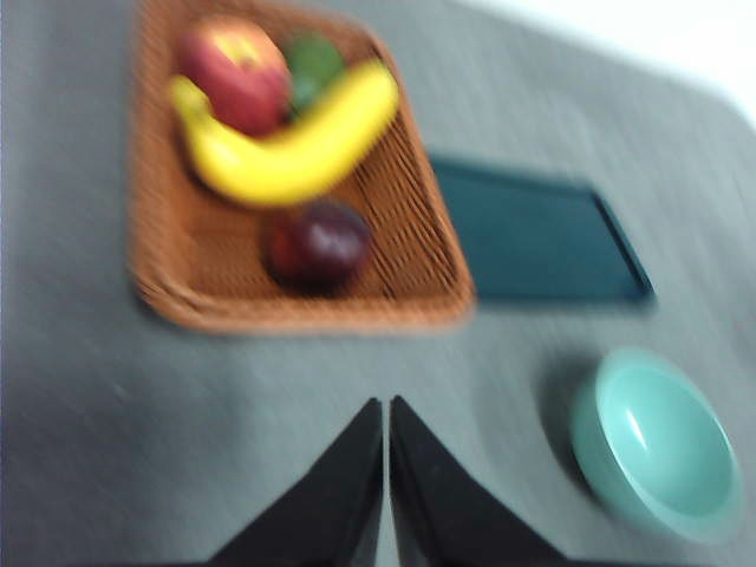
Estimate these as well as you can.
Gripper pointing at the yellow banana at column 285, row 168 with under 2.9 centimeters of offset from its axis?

no

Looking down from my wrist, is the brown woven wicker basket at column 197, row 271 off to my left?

yes

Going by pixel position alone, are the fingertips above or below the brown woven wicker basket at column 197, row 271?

below

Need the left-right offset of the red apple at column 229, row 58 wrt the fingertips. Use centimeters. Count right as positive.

-9.9

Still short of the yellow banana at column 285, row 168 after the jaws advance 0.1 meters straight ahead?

yes

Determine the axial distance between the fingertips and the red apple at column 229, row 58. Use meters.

0.259

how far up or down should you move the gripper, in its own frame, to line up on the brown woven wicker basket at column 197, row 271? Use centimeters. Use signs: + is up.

-3.4

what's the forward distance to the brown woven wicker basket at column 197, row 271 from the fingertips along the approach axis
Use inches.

7.8

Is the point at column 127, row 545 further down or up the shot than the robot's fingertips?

down

